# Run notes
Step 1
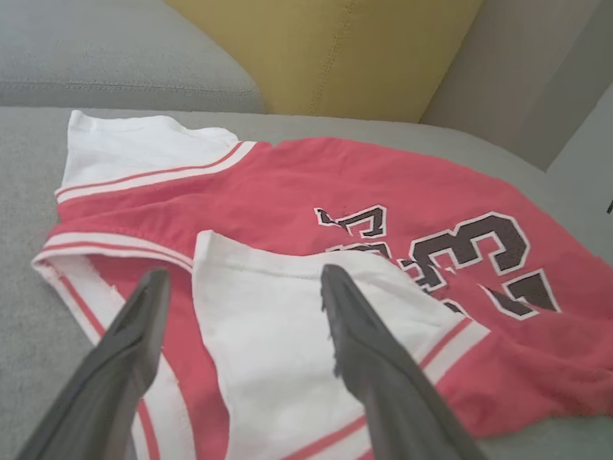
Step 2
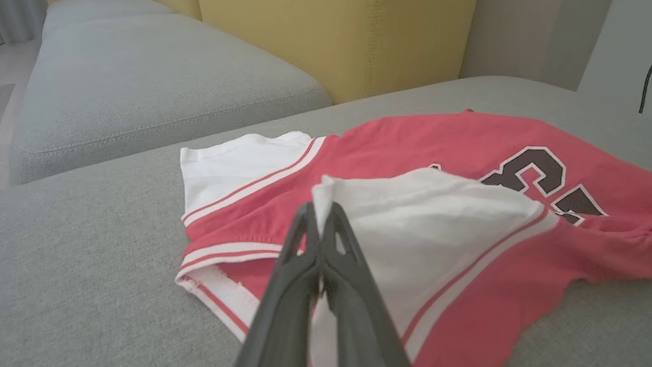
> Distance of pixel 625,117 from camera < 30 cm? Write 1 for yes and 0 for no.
0
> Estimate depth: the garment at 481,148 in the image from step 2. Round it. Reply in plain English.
The garment at 481,148 in the image from step 2 has a depth from the camera of 30 cm.
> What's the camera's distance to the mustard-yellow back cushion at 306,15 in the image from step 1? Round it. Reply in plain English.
Along the camera's viewing axis, the mustard-yellow back cushion at 306,15 in the image from step 1 is 62 cm out.
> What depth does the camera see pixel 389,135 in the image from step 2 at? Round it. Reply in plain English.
In camera coordinates, pixel 389,135 in the image from step 2 has a depth of 33 cm.
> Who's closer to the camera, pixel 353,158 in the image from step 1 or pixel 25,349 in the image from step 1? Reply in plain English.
Between pixel 353,158 in the image from step 1 and pixel 25,349 in the image from step 1, the one closer to the camera is pixel 25,349 in the image from step 1.
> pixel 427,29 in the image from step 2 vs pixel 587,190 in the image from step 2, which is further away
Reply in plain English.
When pixel 427,29 in the image from step 2 and pixel 587,190 in the image from step 2 are compared by camera distance, the farther is pixel 427,29 in the image from step 2.
